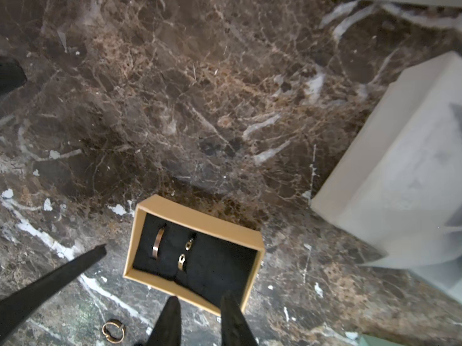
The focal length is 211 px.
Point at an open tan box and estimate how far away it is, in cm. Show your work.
Location: (203, 220)
Edge pixels: (130, 234), (253, 279)
Span in the image = √((253 - 130)² + (279 - 234)²) = 131 px
Physical span ≈ 7.7 cm
Distance = focal length · physical span / span in the image = 211 · 7.7 / 131 = 12.4 cm
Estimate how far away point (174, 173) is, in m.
0.144
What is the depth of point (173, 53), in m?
0.132
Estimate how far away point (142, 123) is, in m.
0.143
